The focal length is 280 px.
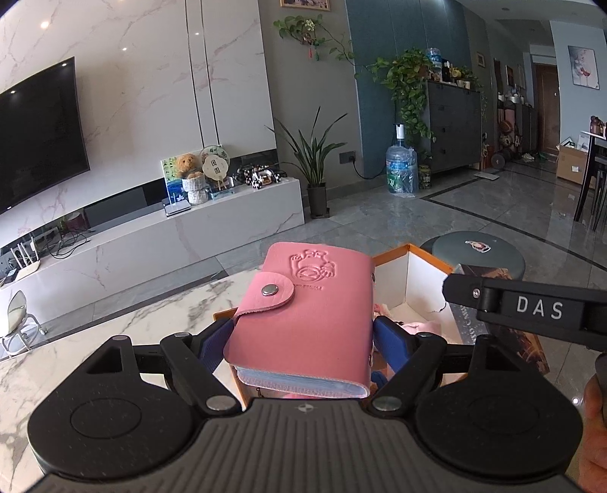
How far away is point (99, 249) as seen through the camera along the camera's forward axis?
1225 millimetres

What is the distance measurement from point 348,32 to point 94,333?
8.062 feet

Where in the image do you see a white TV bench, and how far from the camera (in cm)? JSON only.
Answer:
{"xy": [152, 235], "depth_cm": 137.0}

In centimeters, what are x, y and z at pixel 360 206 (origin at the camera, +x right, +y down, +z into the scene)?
(41.0, -34.4, 205.1)

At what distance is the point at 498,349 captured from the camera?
0.079m

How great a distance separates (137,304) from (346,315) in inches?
56.40

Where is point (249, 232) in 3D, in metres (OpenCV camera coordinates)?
(-0.332, -0.125, 1.681)

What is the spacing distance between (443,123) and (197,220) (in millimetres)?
2251

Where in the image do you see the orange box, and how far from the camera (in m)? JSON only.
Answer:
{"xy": [421, 254], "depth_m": 0.385}

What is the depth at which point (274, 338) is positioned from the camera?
13.0 cm

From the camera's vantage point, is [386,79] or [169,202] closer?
[169,202]

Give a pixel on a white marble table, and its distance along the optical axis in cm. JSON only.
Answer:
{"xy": [114, 326], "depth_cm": 47.3}

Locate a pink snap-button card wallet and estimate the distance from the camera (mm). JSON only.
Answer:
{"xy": [304, 315], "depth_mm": 140}

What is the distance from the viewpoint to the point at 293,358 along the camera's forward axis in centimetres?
12.2

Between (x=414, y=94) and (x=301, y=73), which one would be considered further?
(x=414, y=94)

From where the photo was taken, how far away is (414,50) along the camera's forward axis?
186.3 cm

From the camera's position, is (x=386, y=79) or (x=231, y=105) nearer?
(x=231, y=105)

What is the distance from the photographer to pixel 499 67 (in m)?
3.050

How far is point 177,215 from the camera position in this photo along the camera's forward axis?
1426 mm

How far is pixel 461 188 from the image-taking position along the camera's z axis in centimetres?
226.7

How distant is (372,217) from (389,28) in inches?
72.82
